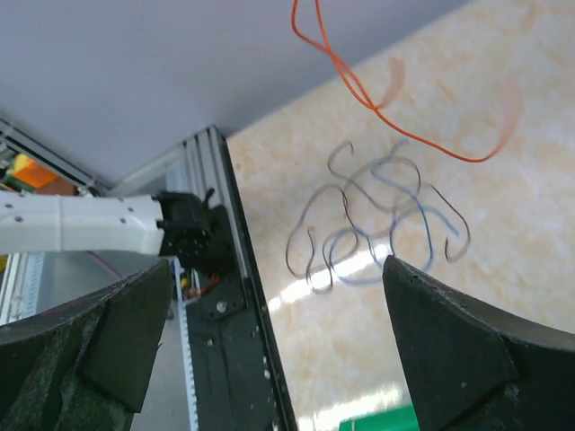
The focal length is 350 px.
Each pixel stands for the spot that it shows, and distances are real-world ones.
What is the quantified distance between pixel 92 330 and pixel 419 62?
64.6 centimetres

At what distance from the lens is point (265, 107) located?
73.7 centimetres

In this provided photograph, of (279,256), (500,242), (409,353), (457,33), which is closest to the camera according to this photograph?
(409,353)

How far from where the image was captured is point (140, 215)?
430 millimetres

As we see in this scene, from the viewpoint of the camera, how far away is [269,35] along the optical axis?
2.031 feet

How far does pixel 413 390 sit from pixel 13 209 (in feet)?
1.357

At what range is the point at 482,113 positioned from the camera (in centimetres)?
50.2

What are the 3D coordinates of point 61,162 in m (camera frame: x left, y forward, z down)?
(0.457, 0.705, -0.114)

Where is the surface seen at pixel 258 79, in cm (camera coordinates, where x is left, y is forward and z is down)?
(5.7, 68.2, -27.0)

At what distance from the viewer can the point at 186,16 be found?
56.0 centimetres

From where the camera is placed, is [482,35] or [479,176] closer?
[479,176]

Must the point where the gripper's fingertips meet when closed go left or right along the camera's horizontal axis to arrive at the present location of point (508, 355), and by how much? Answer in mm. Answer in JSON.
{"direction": "right", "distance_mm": 47}

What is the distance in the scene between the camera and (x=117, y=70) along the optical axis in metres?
0.599

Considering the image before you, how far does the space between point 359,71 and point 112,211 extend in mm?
484

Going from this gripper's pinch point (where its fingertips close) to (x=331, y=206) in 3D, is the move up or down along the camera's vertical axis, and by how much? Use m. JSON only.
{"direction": "up", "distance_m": 0.038}

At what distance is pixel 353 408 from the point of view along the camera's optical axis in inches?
15.88

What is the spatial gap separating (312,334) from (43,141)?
61.9cm

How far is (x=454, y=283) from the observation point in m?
0.419

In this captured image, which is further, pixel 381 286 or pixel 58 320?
pixel 381 286

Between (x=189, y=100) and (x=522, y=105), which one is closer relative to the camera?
(x=522, y=105)

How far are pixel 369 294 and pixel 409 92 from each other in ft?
1.116

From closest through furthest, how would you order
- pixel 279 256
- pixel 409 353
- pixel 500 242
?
1. pixel 409 353
2. pixel 500 242
3. pixel 279 256

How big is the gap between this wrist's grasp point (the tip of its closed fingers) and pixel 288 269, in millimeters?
373

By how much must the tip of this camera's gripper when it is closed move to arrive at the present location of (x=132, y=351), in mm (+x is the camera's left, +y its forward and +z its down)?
(44, -41, 21)

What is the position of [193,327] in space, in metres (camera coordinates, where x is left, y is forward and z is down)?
(0.142, 0.532, 0.165)

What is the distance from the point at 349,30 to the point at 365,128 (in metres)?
0.215

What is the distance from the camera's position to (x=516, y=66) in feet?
1.684
